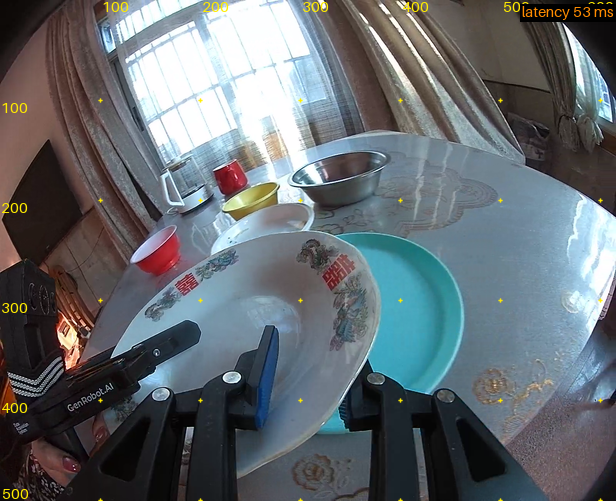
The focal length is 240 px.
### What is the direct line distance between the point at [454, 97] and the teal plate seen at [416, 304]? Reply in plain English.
They're about 116.4cm apart.

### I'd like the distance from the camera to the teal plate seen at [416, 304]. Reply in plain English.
Its depth is about 17.5cm.

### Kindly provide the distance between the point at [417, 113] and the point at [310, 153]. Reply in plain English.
Roughly 49.8cm in a straight line.

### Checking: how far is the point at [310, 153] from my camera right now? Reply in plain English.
Around 75.6cm.

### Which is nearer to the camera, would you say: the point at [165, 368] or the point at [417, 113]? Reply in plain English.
That would be the point at [165, 368].

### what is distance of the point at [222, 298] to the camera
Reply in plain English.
Approximately 19.9cm.

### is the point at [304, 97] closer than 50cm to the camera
no

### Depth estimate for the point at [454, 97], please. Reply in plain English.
71.7cm from the camera.

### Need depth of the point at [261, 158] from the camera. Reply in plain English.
Looks like 107.0cm.

